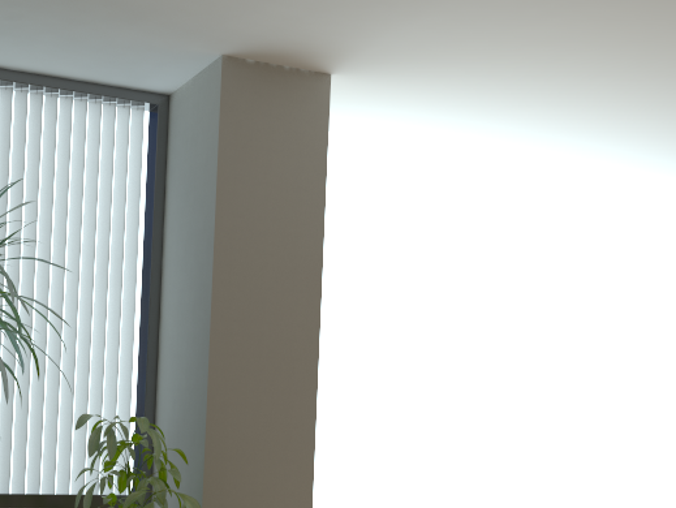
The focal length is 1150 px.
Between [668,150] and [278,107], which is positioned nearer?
[278,107]

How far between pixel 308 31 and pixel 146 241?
1.73 meters

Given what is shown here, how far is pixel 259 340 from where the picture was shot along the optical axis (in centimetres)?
578

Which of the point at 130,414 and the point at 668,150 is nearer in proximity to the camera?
the point at 130,414

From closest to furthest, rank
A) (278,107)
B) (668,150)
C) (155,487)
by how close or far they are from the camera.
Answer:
(155,487), (278,107), (668,150)

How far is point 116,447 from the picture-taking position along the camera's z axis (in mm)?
5149

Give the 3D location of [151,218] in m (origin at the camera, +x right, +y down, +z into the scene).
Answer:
(-1.05, -0.20, 6.51)

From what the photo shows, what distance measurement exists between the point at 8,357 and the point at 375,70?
247cm

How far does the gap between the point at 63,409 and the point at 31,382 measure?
0.75ft

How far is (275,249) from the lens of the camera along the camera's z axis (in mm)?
5866

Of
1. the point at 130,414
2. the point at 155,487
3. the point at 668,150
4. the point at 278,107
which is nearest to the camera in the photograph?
the point at 155,487

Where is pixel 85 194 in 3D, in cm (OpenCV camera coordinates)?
(-141, -33, 646)

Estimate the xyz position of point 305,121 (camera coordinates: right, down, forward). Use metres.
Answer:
(-0.17, -0.67, 6.02)

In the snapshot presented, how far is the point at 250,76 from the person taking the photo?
591 centimetres

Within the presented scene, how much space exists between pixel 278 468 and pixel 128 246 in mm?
1630

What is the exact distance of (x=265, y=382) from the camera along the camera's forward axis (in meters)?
5.76

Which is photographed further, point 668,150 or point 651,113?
point 668,150

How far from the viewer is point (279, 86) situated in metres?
5.98

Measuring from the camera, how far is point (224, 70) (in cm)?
585

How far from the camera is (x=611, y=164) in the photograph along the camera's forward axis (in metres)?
7.93

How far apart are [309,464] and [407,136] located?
2433 mm

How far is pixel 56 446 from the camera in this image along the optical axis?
6177mm

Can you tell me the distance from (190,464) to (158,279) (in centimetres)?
119
